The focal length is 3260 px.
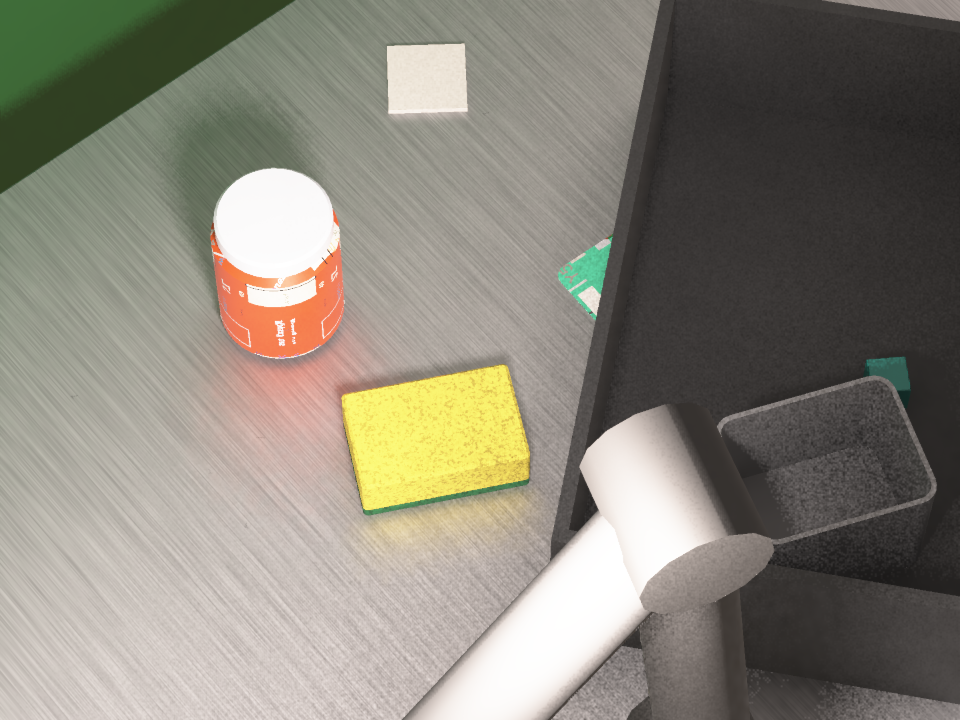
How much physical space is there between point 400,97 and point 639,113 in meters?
0.210

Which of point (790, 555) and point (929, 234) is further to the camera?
point (929, 234)

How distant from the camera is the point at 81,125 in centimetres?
231.9

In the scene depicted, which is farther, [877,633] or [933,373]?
[933,373]

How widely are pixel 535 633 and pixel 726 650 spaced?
0.131 meters

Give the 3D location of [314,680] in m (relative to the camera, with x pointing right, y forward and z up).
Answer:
(-0.097, 1.915, -0.188)

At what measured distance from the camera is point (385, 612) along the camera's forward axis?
193.7cm

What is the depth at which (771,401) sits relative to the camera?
78.97 inches

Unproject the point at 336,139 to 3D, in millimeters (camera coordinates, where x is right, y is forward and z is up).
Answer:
(-93, 2107, 143)

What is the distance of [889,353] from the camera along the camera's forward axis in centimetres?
202.3

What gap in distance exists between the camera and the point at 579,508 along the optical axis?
189.9cm

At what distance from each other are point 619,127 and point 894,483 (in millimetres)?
314

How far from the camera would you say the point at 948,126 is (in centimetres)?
208.9

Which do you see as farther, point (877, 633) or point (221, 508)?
point (221, 508)

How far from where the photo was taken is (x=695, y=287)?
2.047 meters

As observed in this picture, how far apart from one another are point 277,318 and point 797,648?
0.373 meters

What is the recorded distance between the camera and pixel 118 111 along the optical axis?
2.339m
